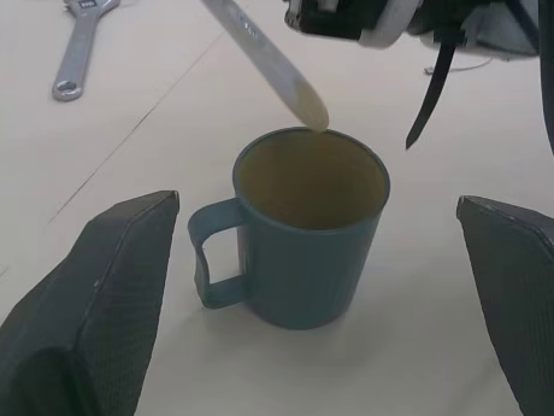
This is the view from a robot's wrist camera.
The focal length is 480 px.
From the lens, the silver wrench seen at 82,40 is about 50 centimetres away.
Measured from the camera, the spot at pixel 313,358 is 28 centimetres away.
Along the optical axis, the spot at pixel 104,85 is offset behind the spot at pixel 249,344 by 18 centimetres.
